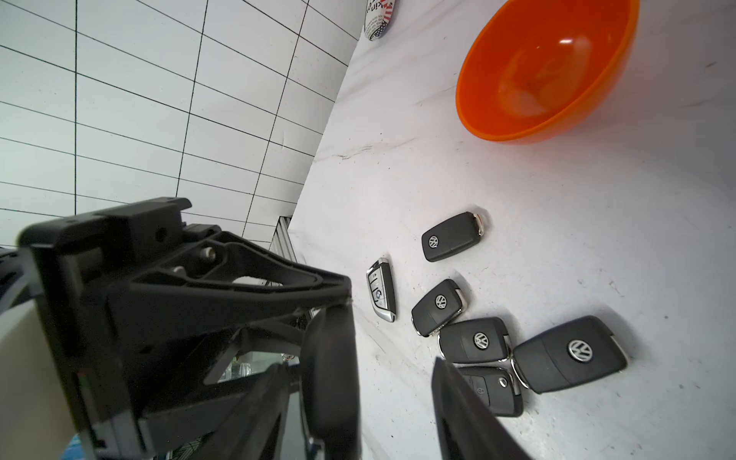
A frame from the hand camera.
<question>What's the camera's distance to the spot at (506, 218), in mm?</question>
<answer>236 mm</answer>
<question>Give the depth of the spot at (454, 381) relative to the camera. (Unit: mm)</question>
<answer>75 mm</answer>
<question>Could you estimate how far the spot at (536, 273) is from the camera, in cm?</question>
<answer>21.0 cm</answer>
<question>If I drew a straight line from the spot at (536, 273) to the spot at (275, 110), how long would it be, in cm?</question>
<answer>60.4 cm</answer>
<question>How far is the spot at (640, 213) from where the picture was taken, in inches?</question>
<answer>6.6 in</answer>
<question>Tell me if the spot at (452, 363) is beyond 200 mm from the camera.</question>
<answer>yes</answer>
